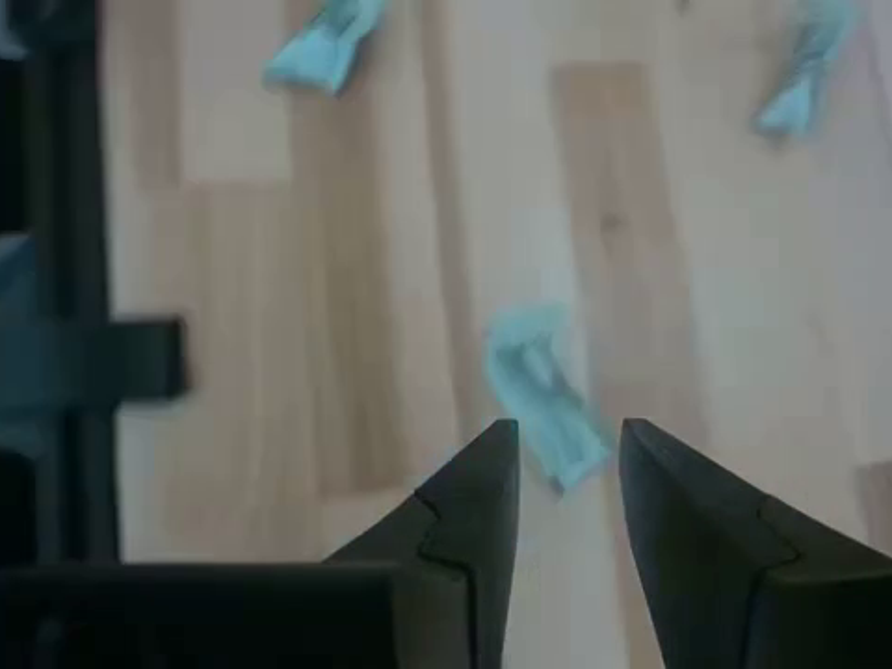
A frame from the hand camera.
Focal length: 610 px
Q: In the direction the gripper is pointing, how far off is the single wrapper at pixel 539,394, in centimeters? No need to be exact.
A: Measured along the approach axis, the fingertips are short of the single wrapper at pixel 539,394 by 7 cm.
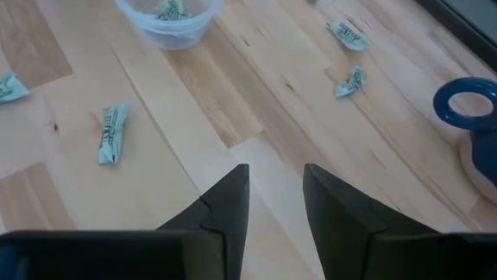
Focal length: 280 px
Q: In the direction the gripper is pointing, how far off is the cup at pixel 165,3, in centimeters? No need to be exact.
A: Measured along the approach axis, the fingertips are short of the cup at pixel 165,3 by 24 cm.
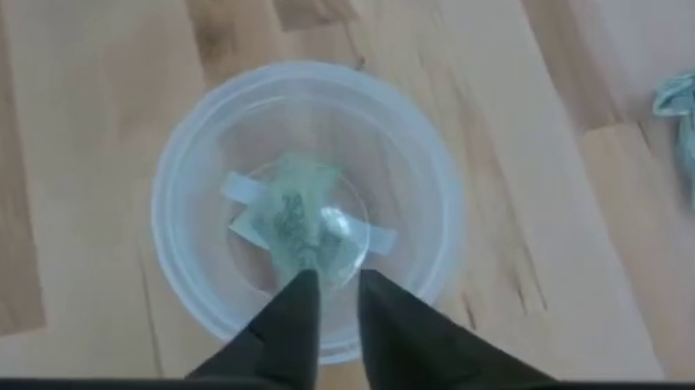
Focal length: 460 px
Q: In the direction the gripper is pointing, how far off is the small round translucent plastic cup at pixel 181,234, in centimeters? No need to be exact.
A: Measured along the approach axis, the fingertips are short of the small round translucent plastic cup at pixel 181,234 by 5 cm.
